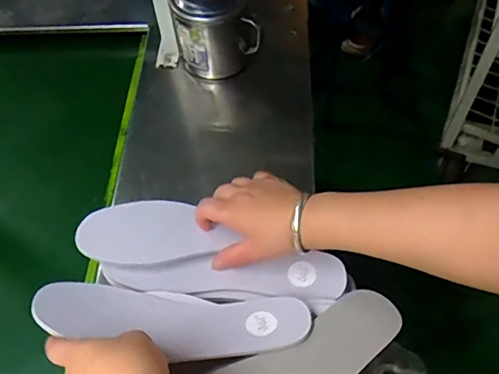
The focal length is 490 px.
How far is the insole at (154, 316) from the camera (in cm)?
41.9
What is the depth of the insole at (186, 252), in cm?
48.1
